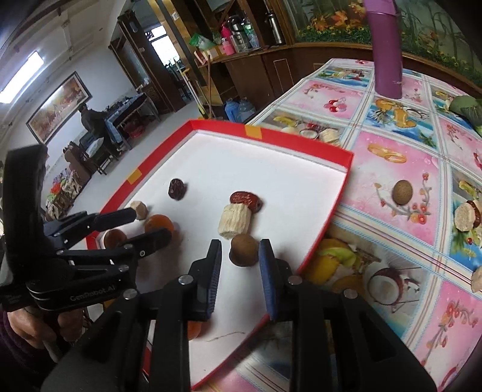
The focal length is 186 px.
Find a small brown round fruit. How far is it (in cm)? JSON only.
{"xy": [244, 250], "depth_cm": 13.4}
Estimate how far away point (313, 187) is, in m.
0.17
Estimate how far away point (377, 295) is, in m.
0.10
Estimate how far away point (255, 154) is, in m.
0.22
